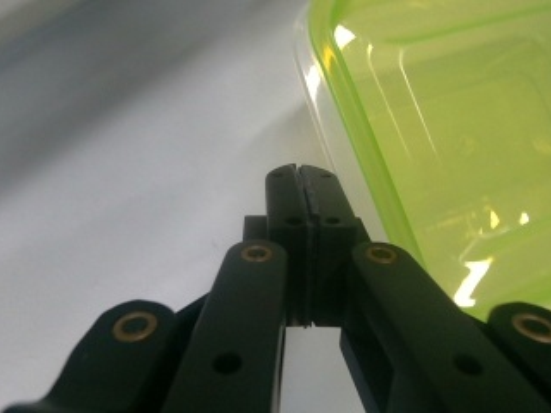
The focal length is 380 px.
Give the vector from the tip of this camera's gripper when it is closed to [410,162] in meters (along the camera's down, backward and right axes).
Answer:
(-0.019, -0.036, 0.044)

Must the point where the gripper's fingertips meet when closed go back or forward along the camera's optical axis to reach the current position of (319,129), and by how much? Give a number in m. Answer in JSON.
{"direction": "forward", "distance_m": 0.034}

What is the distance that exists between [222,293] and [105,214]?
0.269ft

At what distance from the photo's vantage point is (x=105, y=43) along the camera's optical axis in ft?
0.456

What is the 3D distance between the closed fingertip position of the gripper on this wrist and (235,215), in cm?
3.5

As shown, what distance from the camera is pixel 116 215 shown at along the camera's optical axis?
12.9 centimetres

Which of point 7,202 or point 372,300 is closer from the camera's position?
point 372,300

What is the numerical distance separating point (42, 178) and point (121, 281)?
0.045 meters

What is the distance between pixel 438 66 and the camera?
16.1cm

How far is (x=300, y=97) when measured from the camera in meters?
0.149

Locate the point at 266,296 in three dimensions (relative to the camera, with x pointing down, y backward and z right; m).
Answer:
(0.016, -0.065, -0.002)

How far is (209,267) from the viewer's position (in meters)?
0.132

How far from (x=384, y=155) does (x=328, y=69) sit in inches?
1.58

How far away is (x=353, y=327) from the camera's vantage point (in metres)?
0.078

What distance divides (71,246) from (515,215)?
17.3 centimetres

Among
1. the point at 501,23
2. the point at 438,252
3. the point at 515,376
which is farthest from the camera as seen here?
the point at 501,23

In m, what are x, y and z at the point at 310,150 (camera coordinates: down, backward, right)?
(-0.021, -0.143, 0.013)

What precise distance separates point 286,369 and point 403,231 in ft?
0.214

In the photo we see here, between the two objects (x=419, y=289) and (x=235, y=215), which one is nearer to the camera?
(x=419, y=289)

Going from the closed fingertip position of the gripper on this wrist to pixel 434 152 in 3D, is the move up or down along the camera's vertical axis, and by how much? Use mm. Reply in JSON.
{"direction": "up", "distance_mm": 24}

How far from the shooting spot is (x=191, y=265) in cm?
13.1

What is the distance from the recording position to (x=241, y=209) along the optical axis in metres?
0.138

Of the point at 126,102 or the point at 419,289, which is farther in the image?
the point at 126,102

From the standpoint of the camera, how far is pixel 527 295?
0.501 ft

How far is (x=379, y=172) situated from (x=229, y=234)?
0.196 ft

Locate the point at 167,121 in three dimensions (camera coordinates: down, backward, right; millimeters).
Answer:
(-32, -139, -40)

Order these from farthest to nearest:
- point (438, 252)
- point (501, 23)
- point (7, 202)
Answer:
point (501, 23) → point (438, 252) → point (7, 202)
